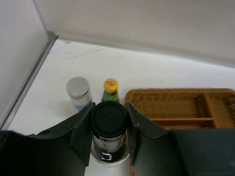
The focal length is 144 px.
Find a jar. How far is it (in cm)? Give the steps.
Pixel: (78, 89)
Endpoints: (70, 97), (89, 86)
Span in the image = √((89 − 70)² + (97 − 86)²) = 22 px
Physical span ≈ 5.4 cm
Depth = focal length × physical span / span in the image = 144 × 5.4 / 22 = 35.3 cm
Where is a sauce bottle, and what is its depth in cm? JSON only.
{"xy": [109, 114], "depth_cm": 11.0}
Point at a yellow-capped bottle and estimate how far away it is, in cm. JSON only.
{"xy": [110, 89], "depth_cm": 32.3}
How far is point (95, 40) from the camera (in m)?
0.658
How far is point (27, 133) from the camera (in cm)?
44.9
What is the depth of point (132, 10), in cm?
50.5
